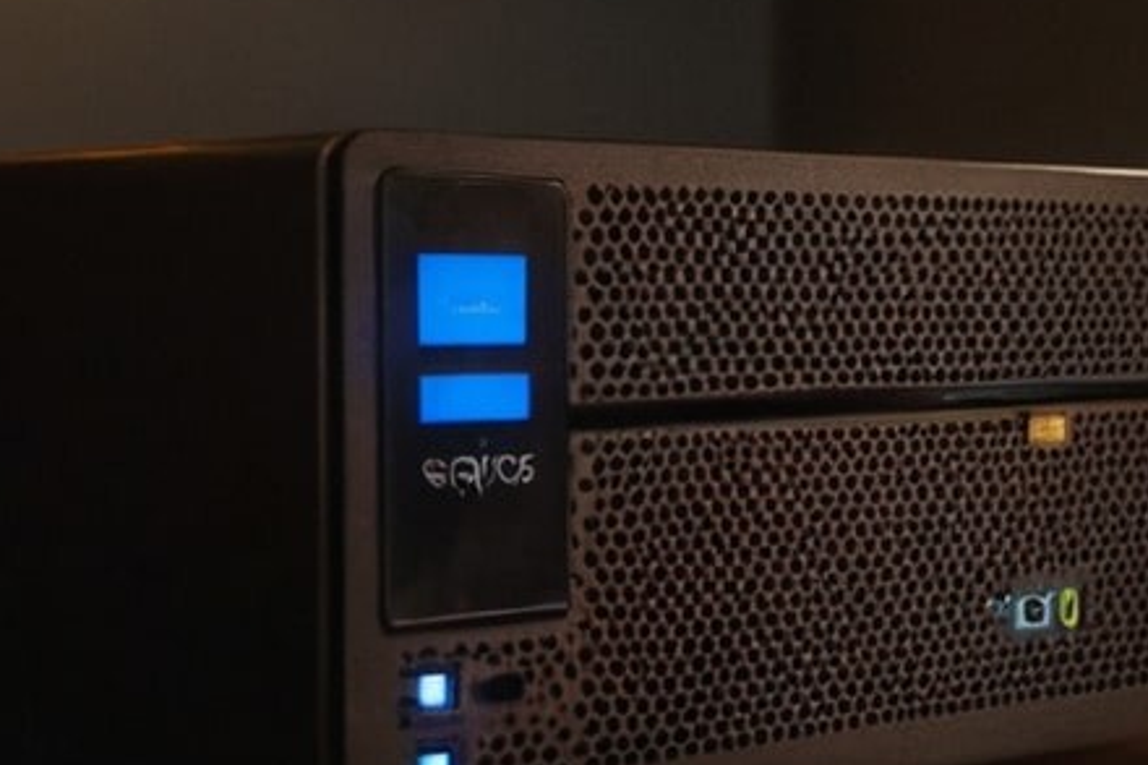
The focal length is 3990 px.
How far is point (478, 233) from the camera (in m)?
0.920
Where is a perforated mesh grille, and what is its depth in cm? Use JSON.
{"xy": [935, 562], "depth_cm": 102.5}
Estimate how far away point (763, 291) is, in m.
0.987
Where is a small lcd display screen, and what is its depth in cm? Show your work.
Position in the image: (470, 395)
Opposite edges: (470, 176), (476, 614)
Span in the image = sqrt((476 - 470)^2 + (614 - 176)^2) = 438 px
Physical span ≈ 10.1 cm
Depth = focal length * physical span / span in the image = 3990 * 10.1 / 438 = 92.0 cm
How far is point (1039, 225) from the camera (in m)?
1.055
